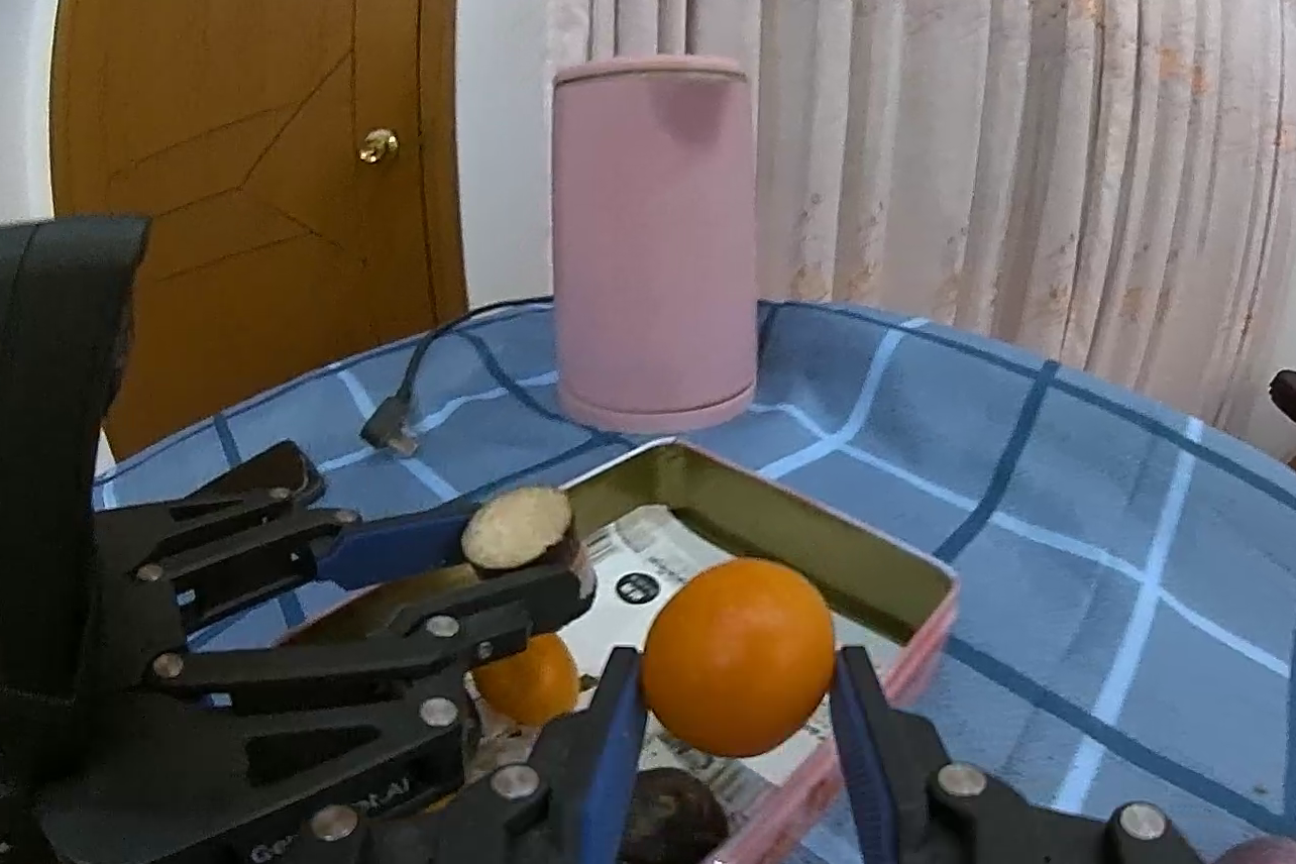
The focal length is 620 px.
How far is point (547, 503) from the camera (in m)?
0.17
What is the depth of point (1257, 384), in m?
1.71
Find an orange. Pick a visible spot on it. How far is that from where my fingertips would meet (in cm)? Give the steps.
Where the fingertips would meet: at (738, 680), depth ~ 12.9 cm
Orange: at (738, 663), depth ~ 10.2 cm
Ahead = object depth - fingertip depth = 10.2 - 12.9 = -2.7 cm
Right of the fingertips ~ 0.0 cm
Down from the fingertips ~ -1.1 cm
Straight-line distance = sqrt(ahead**2 + right**2 + down**2) = sqrt((-2.7)**2 + 0.0**2 + (-1.1)**2) = 2.9 cm
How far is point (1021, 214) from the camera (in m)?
1.13
